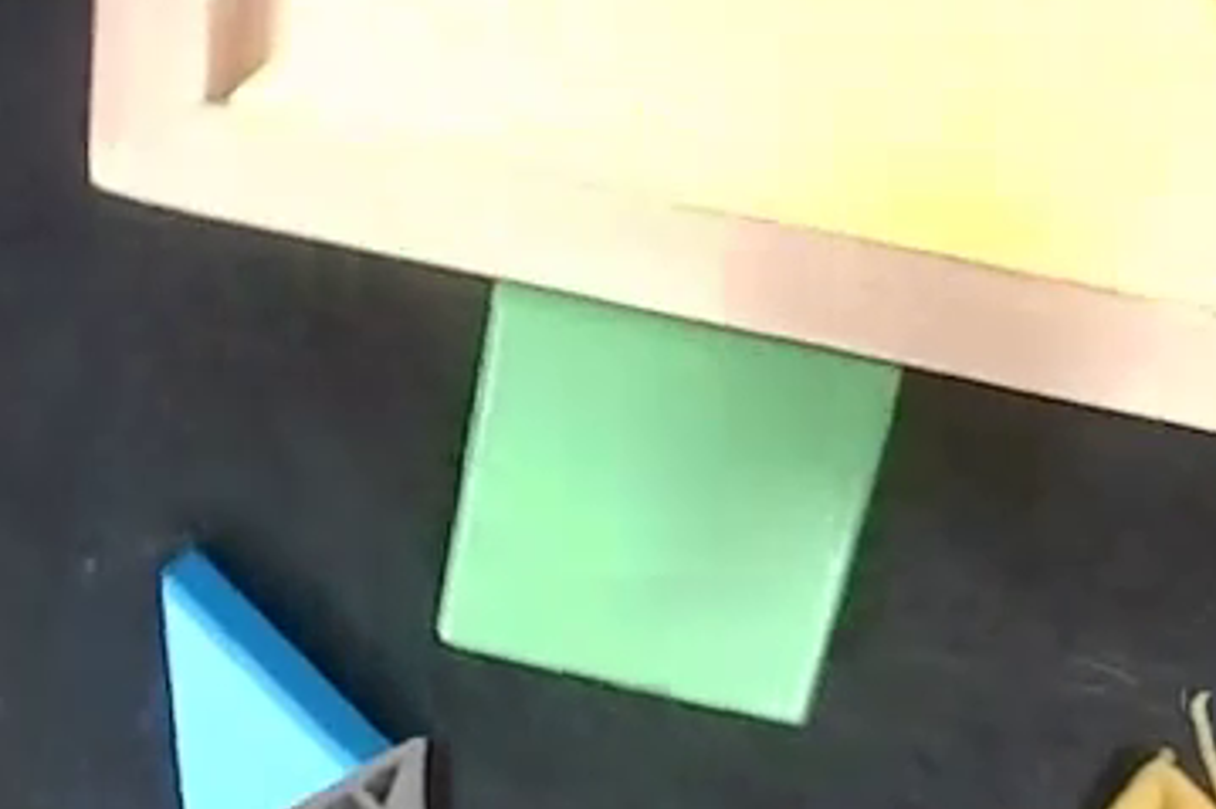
Input: Working left-to-right across the frame, which of the green square at [665, 499] and the small blue triangle at [265, 736] gets handled last, the small blue triangle at [265, 736] or the green square at [665, 499]?
Output: The green square.
Input: Tap the green square at [665, 499] on its left side, camera view. Does the green square at [665, 499] end up closer or farther, relative to the small blue triangle at [265, 736]?
Output: Farther.
